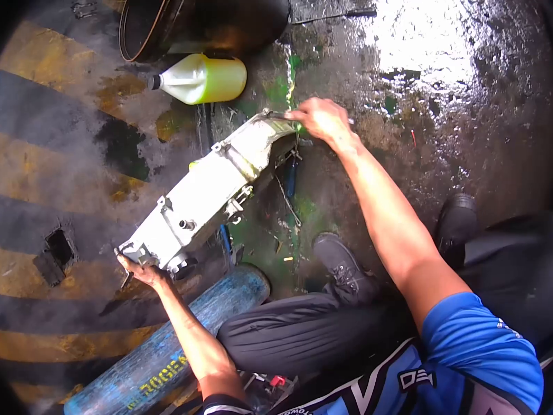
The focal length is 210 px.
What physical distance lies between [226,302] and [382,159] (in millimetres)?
736

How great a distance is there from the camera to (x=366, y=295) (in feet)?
1.78

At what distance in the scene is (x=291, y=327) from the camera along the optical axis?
41.1cm

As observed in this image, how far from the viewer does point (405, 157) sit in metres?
0.42

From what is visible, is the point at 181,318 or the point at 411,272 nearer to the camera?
the point at 411,272

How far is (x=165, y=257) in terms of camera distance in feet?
1.24

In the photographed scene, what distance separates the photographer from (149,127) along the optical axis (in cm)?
56.4

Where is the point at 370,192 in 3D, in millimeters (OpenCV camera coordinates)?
(142, -23, 301)

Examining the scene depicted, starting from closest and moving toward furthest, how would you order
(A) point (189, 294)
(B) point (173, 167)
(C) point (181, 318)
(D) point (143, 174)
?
(C) point (181, 318) < (D) point (143, 174) < (B) point (173, 167) < (A) point (189, 294)

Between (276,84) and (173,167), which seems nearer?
(276,84)

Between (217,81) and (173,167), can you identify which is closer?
(217,81)

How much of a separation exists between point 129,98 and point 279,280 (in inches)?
35.83

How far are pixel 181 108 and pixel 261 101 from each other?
298 mm

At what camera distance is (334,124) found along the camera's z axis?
0.34m

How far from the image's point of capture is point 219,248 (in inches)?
37.78

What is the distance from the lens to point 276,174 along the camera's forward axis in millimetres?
662

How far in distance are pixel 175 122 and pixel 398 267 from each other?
75.5 centimetres

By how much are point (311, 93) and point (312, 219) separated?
1.215ft

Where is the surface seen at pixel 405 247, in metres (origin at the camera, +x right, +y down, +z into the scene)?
(0.181, 0.056, 0.257)

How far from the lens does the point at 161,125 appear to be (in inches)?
23.53

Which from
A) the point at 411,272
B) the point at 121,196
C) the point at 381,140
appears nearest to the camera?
the point at 411,272

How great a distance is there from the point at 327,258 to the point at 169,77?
67.1cm

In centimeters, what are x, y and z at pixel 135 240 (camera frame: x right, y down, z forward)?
(-31.0, 6.9, 39.0)
